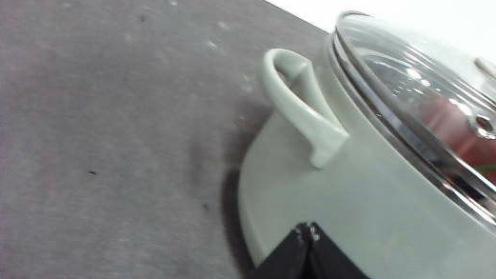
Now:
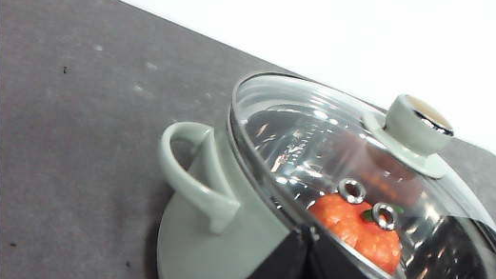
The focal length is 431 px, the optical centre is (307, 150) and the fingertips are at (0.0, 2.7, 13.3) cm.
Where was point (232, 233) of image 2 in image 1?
[337, 168]
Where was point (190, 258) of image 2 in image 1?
[283, 196]
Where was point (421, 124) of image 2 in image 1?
out of view
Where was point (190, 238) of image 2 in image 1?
[283, 174]
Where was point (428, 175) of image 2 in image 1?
out of view
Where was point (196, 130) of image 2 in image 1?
[295, 61]
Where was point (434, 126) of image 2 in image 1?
out of view
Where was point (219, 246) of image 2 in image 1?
[319, 182]
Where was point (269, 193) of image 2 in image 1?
[386, 121]
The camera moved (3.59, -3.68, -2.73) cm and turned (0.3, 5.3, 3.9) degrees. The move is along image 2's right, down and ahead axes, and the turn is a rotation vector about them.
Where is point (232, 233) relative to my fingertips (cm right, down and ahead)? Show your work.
Same point in image 1: (337, 168)
Lens distortion: small
With the camera's turn undone = (337, 168) rotated by (-0.3, -5.3, -3.9) degrees = (298, 169)
Parallax in x = 298 - 232 = 66 px
Pixels from centre = 298 - 307 = -9 px
Depth = (focal length * move right - pixels from centre * move ahead) / parallax = (431 * 3.59 - (-9) * (-2.73)) / 66 = (1547.29 - 24.57) / 66 = 1522.72 / 66 = 23.1 cm
Right of the camera = (x - centre x) * depth / focal length = (232 - 307) * 23.1 / 431 = -4.0 cm
Down from the camera = (y - centre y) * depth / focal length = (233 - 150) * 23.1 / 431 = 4.4 cm
From the fingertips = (right, down, depth) - fingertips = (-4.0, 4.4, 23.1) - (0.0, 2.7, 13.3) = (-4.0, 1.7, 9.8) cm
Between the fingers? no
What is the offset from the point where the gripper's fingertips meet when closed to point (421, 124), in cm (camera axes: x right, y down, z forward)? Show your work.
Same point in image 1: out of view, so can't triangulate
Estimated depth ~ 27.4 cm
Right of the camera = (x - centre x) * depth / focal length = (421 - 307) * 27.4 / 431 = 7.2 cm
Down from the camera = (y - centre y) * depth / focal length = (124 - 150) * 27.4 / 431 = -1.7 cm
From the fingertips = (right, down, depth) - fingertips = (7.2, -1.7, 27.4) - (0.0, 2.7, 13.3) = (7.2, -4.4, 14.1) cm
Between the fingers? no
